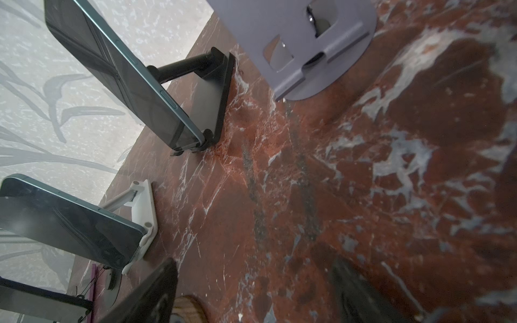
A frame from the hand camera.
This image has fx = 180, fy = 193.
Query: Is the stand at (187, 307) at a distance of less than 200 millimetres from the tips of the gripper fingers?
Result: yes
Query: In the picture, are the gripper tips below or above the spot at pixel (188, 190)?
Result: below
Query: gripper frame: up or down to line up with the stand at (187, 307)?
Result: down
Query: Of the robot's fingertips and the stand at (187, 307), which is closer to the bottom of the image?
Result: the stand at (187, 307)
